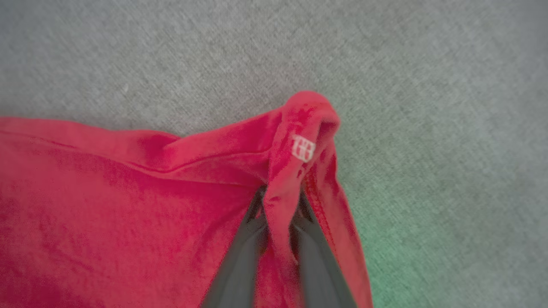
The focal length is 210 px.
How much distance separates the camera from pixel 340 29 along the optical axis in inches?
3.80

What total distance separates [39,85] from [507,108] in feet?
0.764

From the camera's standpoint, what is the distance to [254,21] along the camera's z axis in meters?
0.099

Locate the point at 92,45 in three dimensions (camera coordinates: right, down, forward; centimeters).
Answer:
(-9.0, -5.3, 10.2)

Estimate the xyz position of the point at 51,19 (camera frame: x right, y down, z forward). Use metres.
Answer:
(-0.114, -0.069, 0.102)

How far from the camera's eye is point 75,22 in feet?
0.334

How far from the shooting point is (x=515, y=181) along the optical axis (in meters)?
0.099

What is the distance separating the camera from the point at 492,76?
0.096m

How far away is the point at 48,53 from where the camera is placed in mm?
102

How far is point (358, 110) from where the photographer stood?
0.097 m

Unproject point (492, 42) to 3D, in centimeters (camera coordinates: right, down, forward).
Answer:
(10.4, -5.3, 9.6)

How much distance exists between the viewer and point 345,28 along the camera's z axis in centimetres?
9.7

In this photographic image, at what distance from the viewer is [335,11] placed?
3.84 inches

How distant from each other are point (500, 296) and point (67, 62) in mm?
250

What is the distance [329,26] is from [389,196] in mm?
82

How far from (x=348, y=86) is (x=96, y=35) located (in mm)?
125

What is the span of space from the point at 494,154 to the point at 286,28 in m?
0.114
